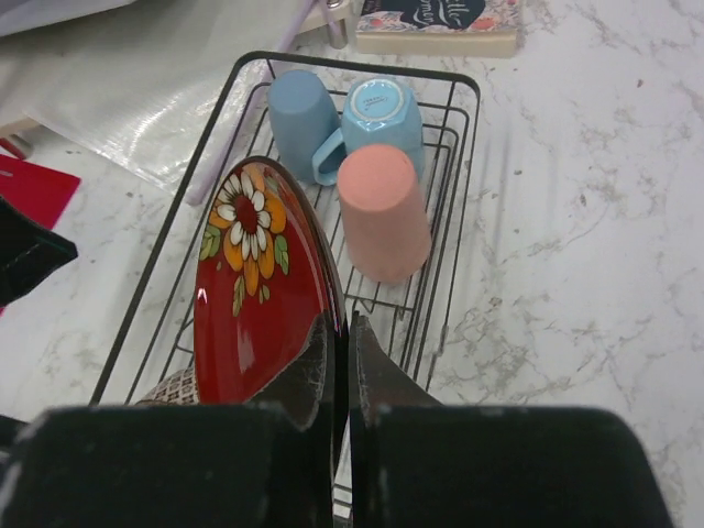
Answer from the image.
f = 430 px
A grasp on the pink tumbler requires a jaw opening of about 6.7 centimeters.
